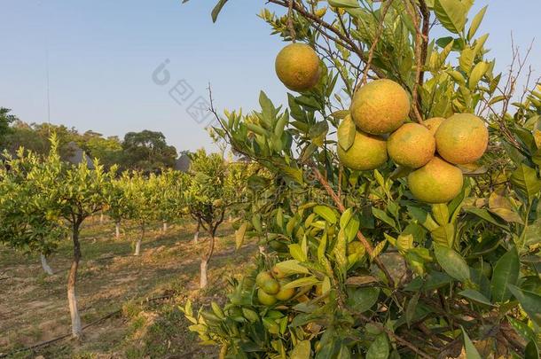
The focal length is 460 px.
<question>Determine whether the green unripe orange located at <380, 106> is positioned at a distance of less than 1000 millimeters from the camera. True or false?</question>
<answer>true</answer>
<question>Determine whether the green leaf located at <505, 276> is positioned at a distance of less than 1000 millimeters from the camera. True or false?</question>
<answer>true</answer>
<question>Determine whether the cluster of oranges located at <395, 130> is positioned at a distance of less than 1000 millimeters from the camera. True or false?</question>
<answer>true</answer>
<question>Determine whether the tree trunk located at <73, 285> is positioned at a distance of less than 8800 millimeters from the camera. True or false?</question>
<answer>true</answer>
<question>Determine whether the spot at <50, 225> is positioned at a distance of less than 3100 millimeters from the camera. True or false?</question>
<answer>false</answer>
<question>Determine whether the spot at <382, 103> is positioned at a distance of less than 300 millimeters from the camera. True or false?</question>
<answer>false</answer>
